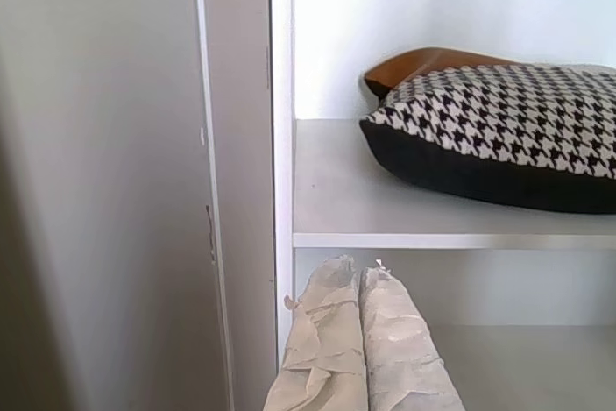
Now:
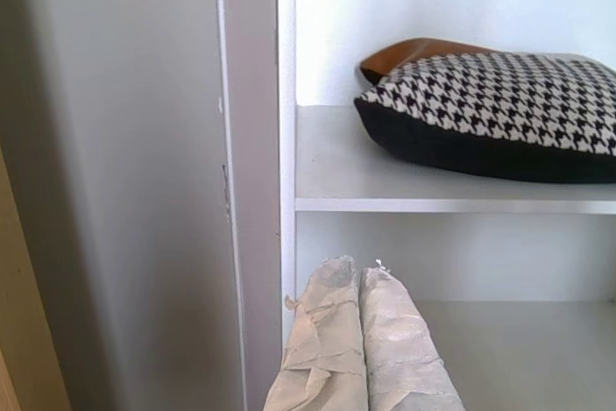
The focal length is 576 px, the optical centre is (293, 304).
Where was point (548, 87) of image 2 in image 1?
[578, 106]
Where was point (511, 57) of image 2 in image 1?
[533, 70]
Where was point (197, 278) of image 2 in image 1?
[179, 329]
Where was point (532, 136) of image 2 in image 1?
[562, 162]
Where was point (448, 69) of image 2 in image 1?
[465, 85]
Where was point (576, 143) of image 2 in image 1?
[612, 170]
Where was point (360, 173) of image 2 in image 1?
[366, 201]
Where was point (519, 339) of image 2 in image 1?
[534, 369]
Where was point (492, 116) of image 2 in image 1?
[516, 140]
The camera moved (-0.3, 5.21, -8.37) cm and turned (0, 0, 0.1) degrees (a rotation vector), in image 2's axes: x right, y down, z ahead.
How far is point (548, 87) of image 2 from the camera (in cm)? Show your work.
Match in image 1: (578, 106)
Lens distortion: small
Corrected for the turn = (578, 106) rotated by (0, 0, -0.1) degrees = (578, 106)
Shift in x = 578 - 548 = 30 px
Pixels from centre = 578 - 293 = 285 px
Depth = (focal length * move right - pixels from centre * move ahead) / shift = (576 * (-0.3) - 285 * (-8.37)) / 30 = (-172.8 - (-2385.45)) / 30 = 2212.65 / 30 = 73.8 cm
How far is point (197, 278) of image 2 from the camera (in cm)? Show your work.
Match in image 1: (179, 329)
Lens distortion: small
Corrected for the turn = (179, 329) rotated by (0, 0, -0.1) degrees = (179, 329)
Shift in y = 329 - 278 = 51 px
Pixels from centre = 329 - 304 = 25 px
Depth = (focal length * move down - pixels from centre * move ahead) / shift = (576 * 5.21 - 25 * (-8.37)) / 51 = (3000.96 - (-209.25)) / 51 = 3210.21 / 51 = 62.9 cm
